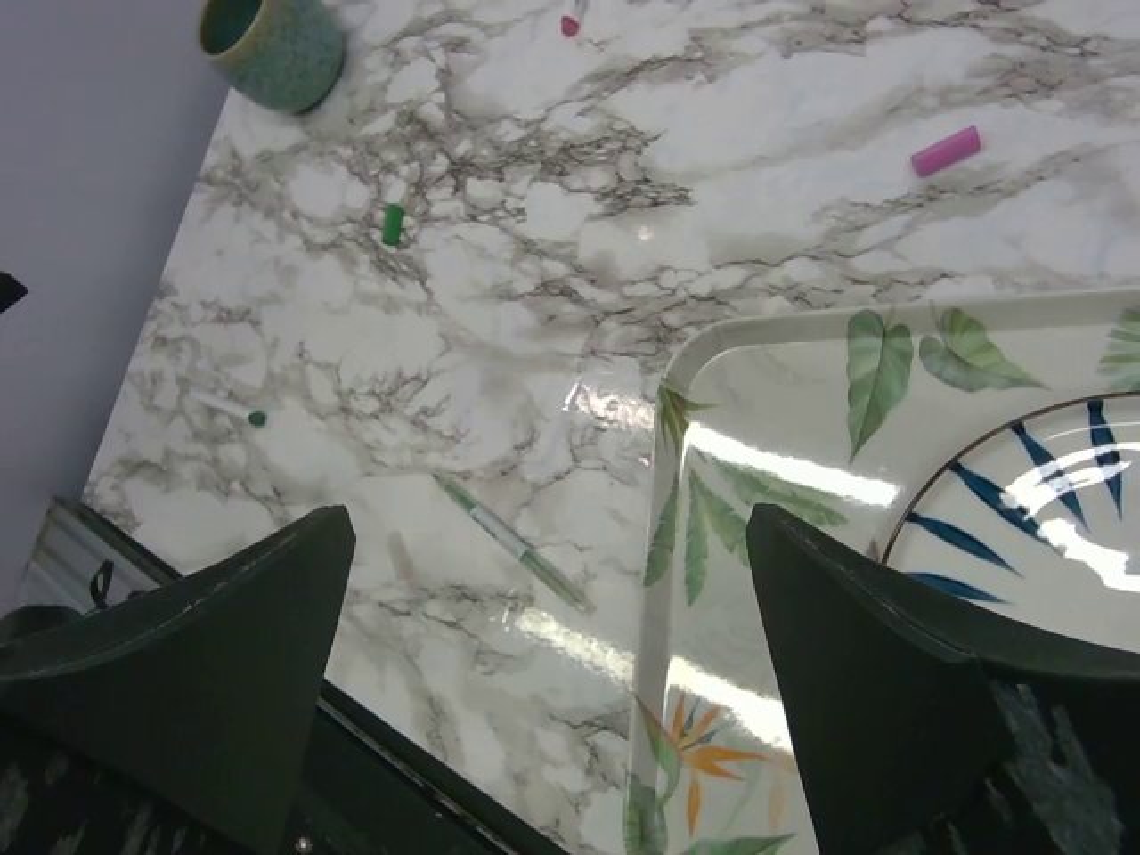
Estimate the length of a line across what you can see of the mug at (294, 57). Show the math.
Real size ~ 10.7 cm
Edge pixels: (207, 57), (342, 57)
Size in pixels = 342 - 207 = 135 px
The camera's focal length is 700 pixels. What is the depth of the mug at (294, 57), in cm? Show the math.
Distance = focal length * real size / size in pixels = 700 * 10.7 / 135 = 55.5 cm
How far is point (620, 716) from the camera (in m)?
0.38
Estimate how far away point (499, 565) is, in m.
0.44
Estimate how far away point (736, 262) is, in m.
0.40
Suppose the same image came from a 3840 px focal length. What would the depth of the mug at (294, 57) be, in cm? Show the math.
Distance = focal length * real size / size in pixels = 3840 * 10.7 / 135 = 304.4 cm
